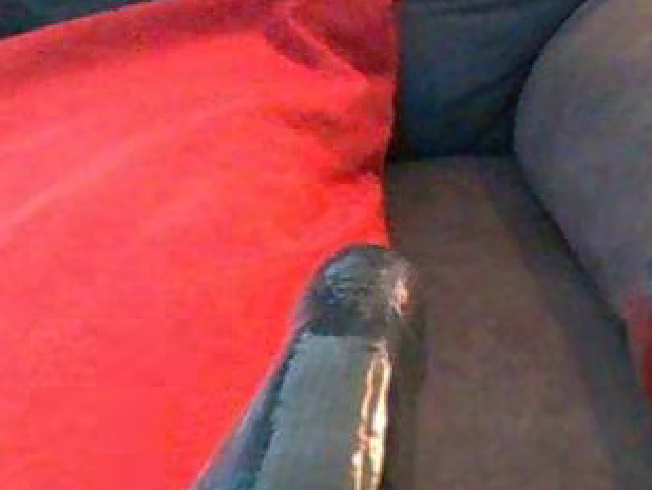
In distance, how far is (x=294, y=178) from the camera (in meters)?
0.351

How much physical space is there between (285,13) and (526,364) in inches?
10.06

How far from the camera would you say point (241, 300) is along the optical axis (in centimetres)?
27.3

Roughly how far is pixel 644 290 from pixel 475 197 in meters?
0.393

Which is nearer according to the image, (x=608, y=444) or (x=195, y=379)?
(x=195, y=379)

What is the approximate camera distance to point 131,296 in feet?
0.875

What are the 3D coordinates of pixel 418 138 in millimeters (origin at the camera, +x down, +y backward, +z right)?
(-70, -557, 62)

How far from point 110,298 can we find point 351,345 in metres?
0.206

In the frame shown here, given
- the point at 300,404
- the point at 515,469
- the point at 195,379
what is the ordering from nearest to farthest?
the point at 300,404 < the point at 195,379 < the point at 515,469

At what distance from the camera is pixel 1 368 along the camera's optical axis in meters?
0.245

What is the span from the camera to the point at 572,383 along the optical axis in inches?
12.48

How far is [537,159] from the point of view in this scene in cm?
47.7

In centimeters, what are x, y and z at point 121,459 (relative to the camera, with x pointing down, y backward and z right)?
(5.3, -21.6, -5.0)

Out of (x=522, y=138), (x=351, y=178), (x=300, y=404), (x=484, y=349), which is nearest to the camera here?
(x=300, y=404)

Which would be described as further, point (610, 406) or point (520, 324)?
point (520, 324)

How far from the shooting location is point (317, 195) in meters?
0.355

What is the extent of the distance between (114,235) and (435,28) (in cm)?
31.5

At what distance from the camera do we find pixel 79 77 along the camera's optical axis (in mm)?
445

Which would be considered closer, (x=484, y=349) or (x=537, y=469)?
(x=537, y=469)

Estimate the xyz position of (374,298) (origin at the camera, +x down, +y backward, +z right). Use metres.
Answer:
(0.005, -0.081, 0.005)

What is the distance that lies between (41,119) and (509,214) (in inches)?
9.36

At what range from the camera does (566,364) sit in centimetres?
32.8

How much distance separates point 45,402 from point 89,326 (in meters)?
0.030
